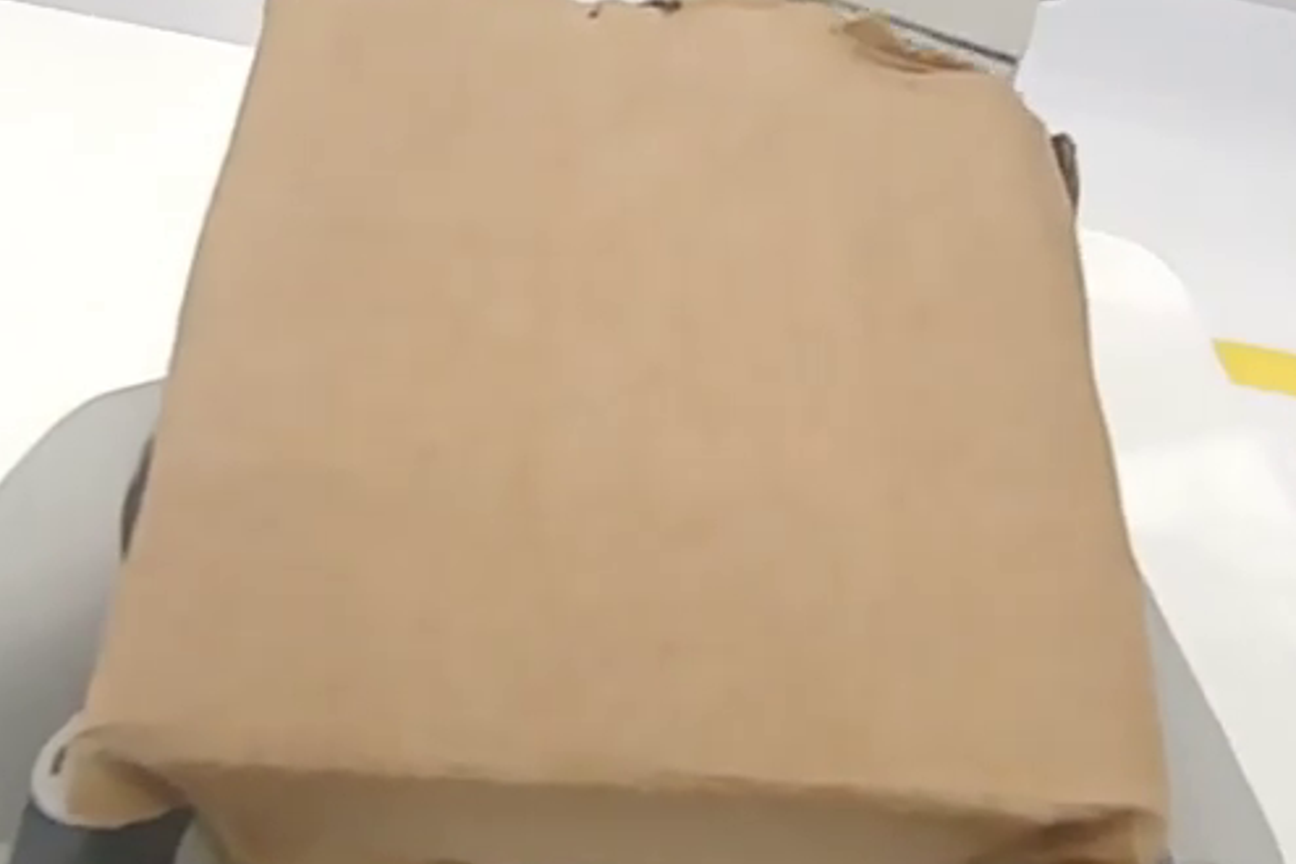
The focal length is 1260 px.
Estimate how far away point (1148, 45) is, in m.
2.47
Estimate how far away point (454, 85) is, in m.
0.11
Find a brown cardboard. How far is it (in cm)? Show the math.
Pixel: (637, 501)
Endpoints: (159, 426), (1149, 667)
Apparent size = sqrt((1149 - 159)^2 + (667 - 426)^2) = 1019 px
Actual size: about 7.2 cm
Distance from the camera = focal length * actual size / apparent size = 1260 * 7.2 / 1019 = 8.9 cm
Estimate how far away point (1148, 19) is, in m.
2.57
